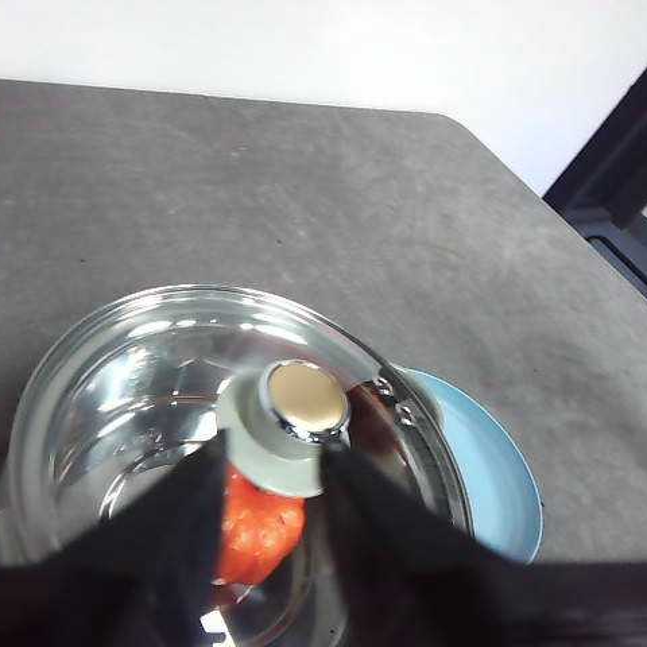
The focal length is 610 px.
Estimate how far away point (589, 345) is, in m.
0.768
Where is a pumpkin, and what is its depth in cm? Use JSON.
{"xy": [260, 523], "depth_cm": 30.4}
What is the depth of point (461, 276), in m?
0.765
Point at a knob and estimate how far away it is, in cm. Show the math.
Position in the image: (291, 413)
Edges: (252, 480), (309, 362)
Span in pixels = √((309 − 252)² + (480 − 362)²) = 131 px
Physical span ≈ 6.0 cm
Distance from the camera = focal length × physical span ÷ span in pixels = 610 × 6.0 ÷ 131 = 27.9 cm
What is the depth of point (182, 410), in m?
0.384
